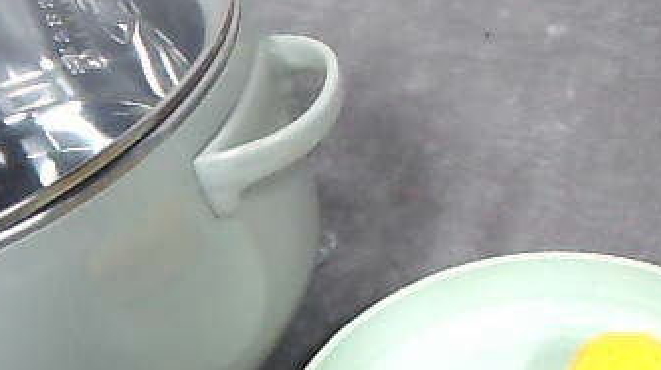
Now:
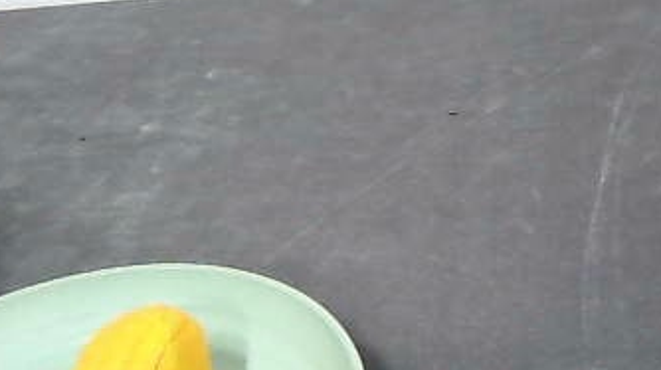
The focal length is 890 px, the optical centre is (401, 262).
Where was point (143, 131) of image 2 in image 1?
[551, 34]
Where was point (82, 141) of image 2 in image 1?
[487, 38]
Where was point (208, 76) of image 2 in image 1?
out of view
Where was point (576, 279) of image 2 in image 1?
out of view
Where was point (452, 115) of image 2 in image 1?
out of view
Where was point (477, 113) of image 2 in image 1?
out of view
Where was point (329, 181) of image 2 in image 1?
out of view
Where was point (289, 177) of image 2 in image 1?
out of view
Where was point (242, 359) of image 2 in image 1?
out of view
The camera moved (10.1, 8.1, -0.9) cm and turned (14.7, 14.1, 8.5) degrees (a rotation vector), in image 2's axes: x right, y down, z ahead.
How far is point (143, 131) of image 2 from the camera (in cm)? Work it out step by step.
In image 1: (551, 34)
Lens distortion: small
Corrected for the turn = (551, 34) rotated by (-14.7, -14.1, -8.5) degrees = (312, 265)
Shift in x = 312 − 143 = 169 px
Pixels from centre = 312 − 401 = -89 px
Depth = (focal length × move right − pixels from centre × move ahead) ÷ shift = (890 × 10.1 − (-89) × (-0.9)) ÷ 169 = (8989 − 80.1) ÷ 169 = 8908.9 ÷ 169 = 52.7 cm
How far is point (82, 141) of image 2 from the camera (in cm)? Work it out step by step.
In image 1: (487, 38)
Lens distortion: small
Corrected for the turn = (487, 38) rotated by (-14.7, -14.1, -8.5) degrees = (250, 276)
Shift in x = 250 − 82 = 168 px
Pixels from centre = 250 − 401 = -151 px
Depth = (focal length × move right − pixels from centre × move ahead) ÷ shift = (890 × 10.1 − (-151) × (-0.9)) ÷ 168 = (8989 − 135.9) ÷ 168 = 8853.1 ÷ 168 = 52.7 cm
